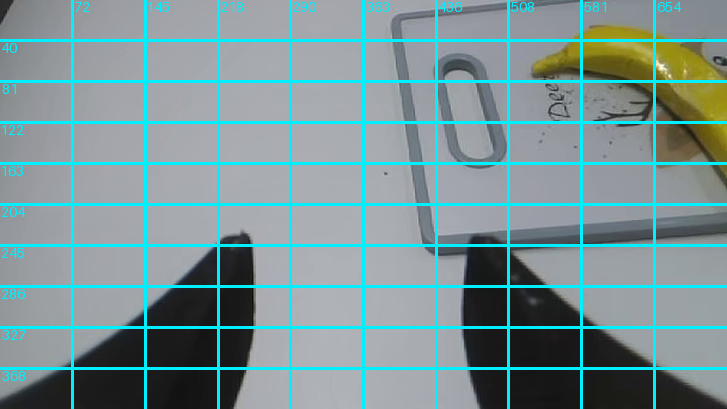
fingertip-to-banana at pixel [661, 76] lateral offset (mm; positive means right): +212
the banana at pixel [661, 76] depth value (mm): 405
